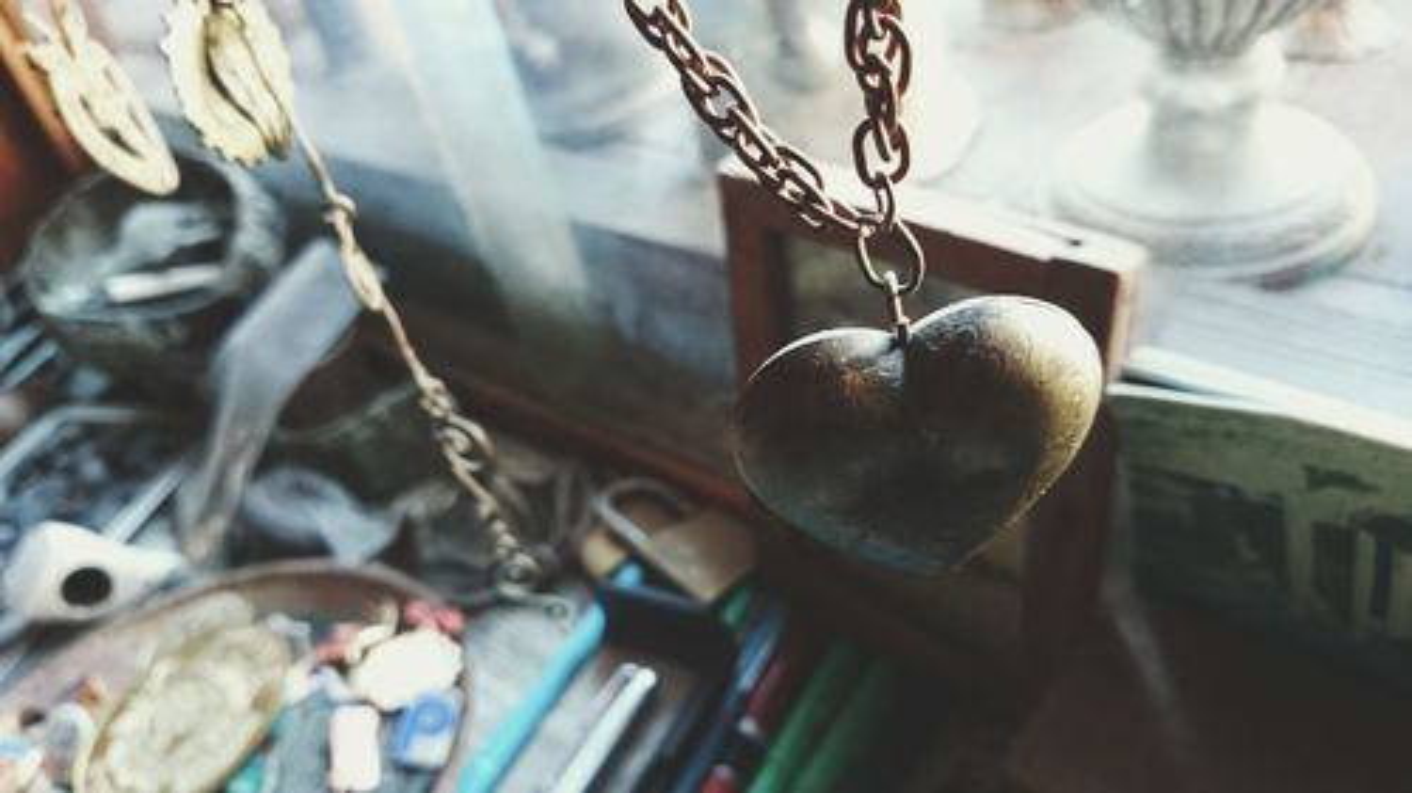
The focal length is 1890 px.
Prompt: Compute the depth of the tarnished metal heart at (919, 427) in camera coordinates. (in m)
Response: Roughly 0.243m.

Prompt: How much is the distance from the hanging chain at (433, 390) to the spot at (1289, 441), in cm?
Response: About 16.0cm.

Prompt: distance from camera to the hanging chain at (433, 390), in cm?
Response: Looks like 37.1cm.

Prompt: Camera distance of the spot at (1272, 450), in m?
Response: That's 0.328m.

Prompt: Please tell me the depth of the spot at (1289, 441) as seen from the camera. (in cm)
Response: Somewhere near 32.4cm.

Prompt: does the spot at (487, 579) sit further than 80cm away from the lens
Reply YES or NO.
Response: NO

